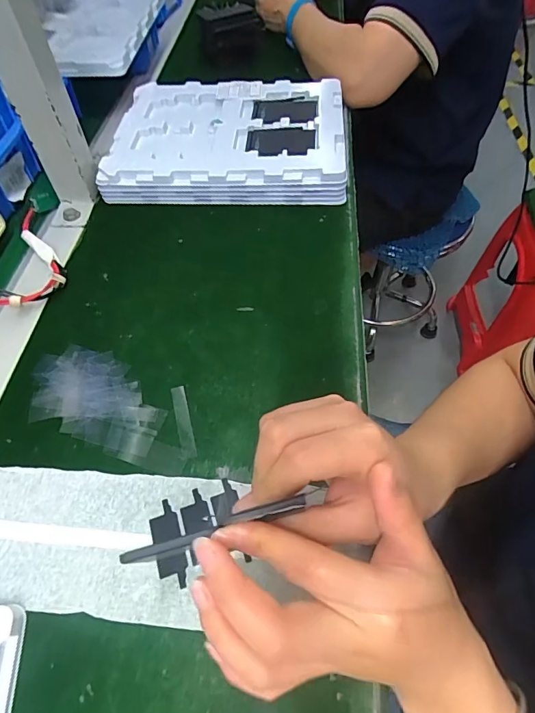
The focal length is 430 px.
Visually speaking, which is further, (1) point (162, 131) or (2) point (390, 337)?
(2) point (390, 337)

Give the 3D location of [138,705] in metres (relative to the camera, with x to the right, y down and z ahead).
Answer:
(-0.072, 0.193, 0.236)

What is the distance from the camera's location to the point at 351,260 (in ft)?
1.41

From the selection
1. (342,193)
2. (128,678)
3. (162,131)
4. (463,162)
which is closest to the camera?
(128,678)

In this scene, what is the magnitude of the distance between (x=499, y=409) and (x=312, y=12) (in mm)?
591

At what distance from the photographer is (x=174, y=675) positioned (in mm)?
243

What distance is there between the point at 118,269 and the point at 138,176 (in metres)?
0.12

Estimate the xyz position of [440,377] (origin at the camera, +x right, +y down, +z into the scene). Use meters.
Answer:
(0.484, 0.058, 1.193)

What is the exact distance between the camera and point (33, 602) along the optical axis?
0.878ft

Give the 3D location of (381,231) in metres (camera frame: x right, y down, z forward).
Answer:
(0.236, -0.259, 0.884)

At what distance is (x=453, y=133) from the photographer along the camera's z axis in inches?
28.89

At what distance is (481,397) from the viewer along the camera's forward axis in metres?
0.33

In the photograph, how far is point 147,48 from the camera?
0.66 meters

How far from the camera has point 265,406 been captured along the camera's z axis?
1.119ft

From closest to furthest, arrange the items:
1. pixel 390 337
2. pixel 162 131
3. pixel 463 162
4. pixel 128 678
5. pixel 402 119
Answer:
pixel 128 678 < pixel 162 131 < pixel 402 119 < pixel 463 162 < pixel 390 337

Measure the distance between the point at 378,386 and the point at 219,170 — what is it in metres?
0.85

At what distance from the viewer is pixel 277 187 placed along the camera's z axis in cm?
46.4

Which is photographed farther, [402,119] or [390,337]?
[390,337]

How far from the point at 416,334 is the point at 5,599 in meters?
1.16

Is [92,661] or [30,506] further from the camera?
[30,506]

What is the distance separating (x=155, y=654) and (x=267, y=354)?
0.22 metres

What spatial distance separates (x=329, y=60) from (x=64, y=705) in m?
0.71

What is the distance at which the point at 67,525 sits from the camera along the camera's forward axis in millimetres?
293
